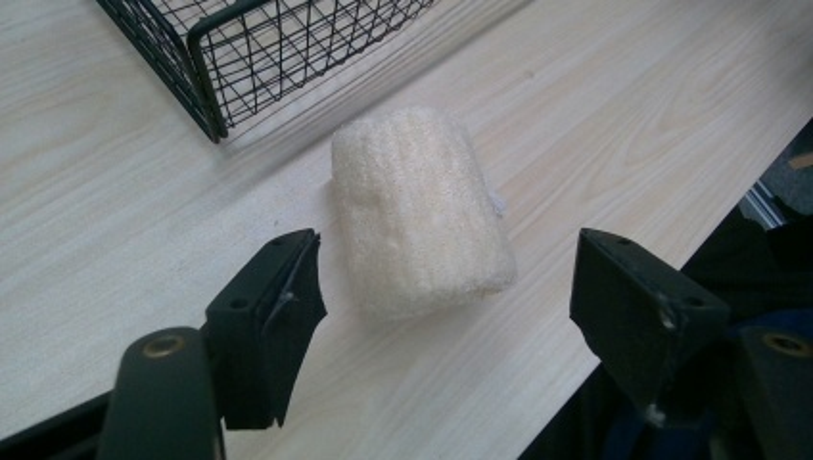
**With the gripper opened to 40 mm, will the pale loofah block fit between the fingers?**
No

**Tell me the distance between the camera and the pale loofah block. Tell me briefly.**
The camera is 143 mm from the pale loofah block.

